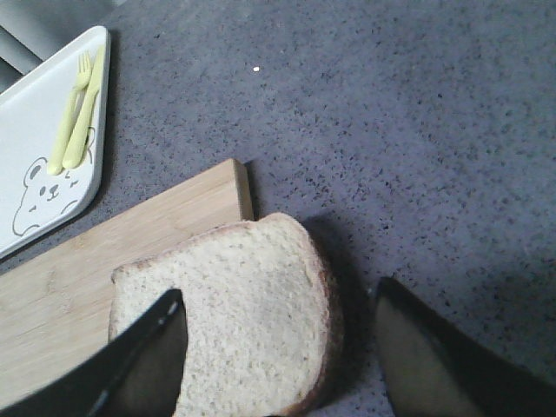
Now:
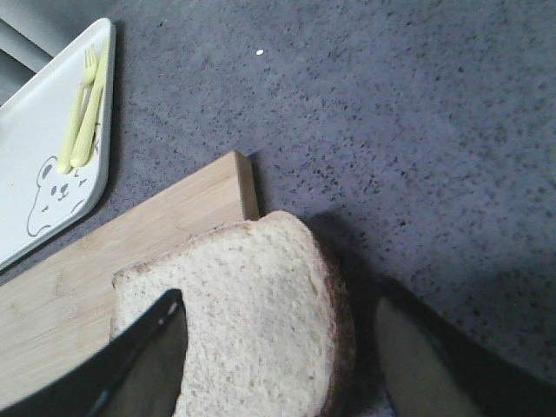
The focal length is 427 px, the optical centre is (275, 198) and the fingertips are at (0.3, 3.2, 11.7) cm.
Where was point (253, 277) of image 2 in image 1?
[252, 271]
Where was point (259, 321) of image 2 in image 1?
[258, 311]
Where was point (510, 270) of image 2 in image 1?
[477, 268]
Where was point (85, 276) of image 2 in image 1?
[79, 273]
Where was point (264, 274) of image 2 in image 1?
[263, 269]
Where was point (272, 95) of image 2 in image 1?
[268, 109]
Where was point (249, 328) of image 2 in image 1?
[249, 317]
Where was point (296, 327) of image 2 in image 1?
[292, 314]
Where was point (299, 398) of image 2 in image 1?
[294, 376]
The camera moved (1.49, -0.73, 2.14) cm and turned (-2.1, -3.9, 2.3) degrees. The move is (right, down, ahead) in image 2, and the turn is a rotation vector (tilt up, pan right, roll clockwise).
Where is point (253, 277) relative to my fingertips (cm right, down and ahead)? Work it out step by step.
Match in image 1: (252, 271)
Lens distortion: small
Without the rotation = (252, 271) rotated by (2.1, 3.9, -2.3) degrees = (284, 255)
Shift in x = 284 - 253 = 31 px
Pixels from centre = 284 - 275 = 9 px
Depth = (focal length * move right - pixels from centre * move ahead) / shift = (427 * 1.49 - 9 * 2.14) / 31 = (636.23 - 19.26) / 31 = 616.97 / 31 = 19.9 cm
Right of the camera = (x - centre x) * depth / focal length = (253 - 275) * 19.9 / 427 = -1.0 cm
Down from the camera = (y - centre y) * depth / focal length = (277 - 198) * 19.9 / 427 = 3.7 cm
Offset = (right, down, depth) - fingertips = (-1.0, 3.7, 19.9) - (0.3, 3.2, 11.7) = (-1.3, 0.5, 8.2) cm
Would closing now pinch that exact spot? no
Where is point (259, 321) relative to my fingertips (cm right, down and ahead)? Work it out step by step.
Match in image 1: (258, 311)
Lens distortion: small
Without the rotation = (258, 311) rotated by (2.1, 3.9, -2.3) degrees = (291, 294)
Shift in x = 291 - 259 = 32 px
Pixels from centre = 291 - 275 = 16 px
Depth = (focal length * move right - pixels from centre * move ahead) / shift = (427 * 1.49 - 16 * 2.14) / 32 = (636.23 - 34.24) / 32 = 601.99 / 32 = 18.8 cm
Right of the camera = (x - centre x) * depth / focal length = (259 - 275) * 18.8 / 427 = -0.7 cm
Down from the camera = (y - centre y) * depth / focal length = (321 - 198) * 18.8 / 427 = 5.4 cm
Offset = (right, down, depth) - fingertips = (-0.7, 5.4, 18.8) - (0.3, 3.2, 11.7) = (-1.0, 2.2, 7.1) cm
Would closing now pinch that exact spot? no
